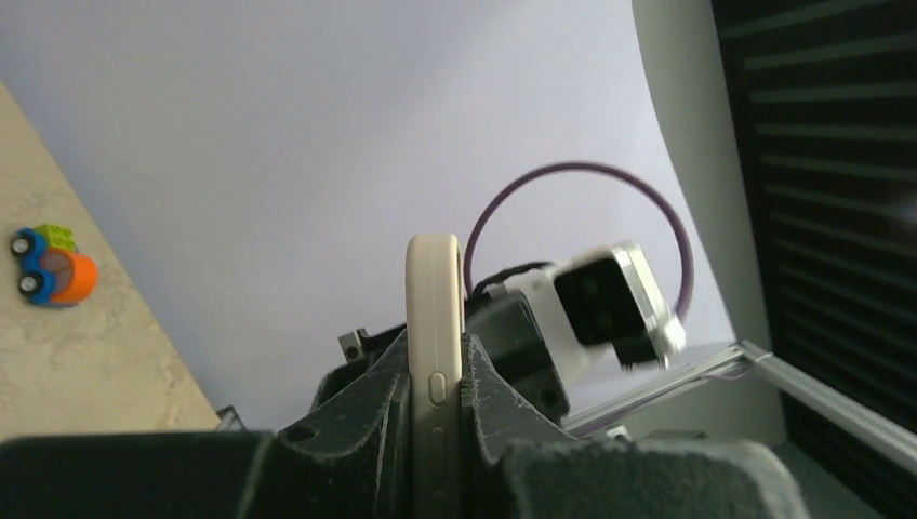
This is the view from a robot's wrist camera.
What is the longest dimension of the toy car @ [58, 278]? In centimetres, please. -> 10.1 centimetres
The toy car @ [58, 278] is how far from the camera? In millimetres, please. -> 528 millimetres
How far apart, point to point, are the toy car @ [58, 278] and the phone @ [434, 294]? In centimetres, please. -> 62.3 centimetres
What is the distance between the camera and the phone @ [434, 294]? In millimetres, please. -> 109 millimetres
